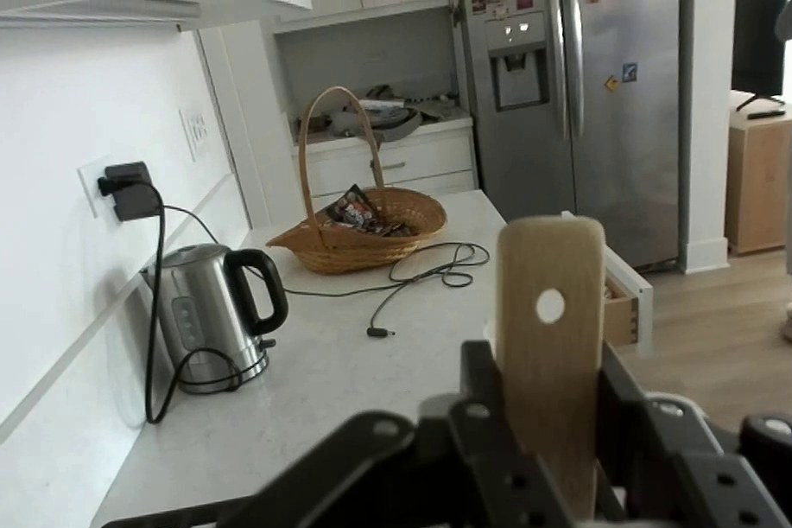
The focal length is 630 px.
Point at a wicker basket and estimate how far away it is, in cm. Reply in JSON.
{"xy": [334, 249], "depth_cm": 121.3}
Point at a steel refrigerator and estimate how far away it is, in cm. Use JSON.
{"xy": [569, 61], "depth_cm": 261.1}
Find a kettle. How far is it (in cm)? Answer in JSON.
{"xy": [216, 329], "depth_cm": 87.5}
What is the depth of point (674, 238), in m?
3.04
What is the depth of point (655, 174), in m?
2.89
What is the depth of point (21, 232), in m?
0.69
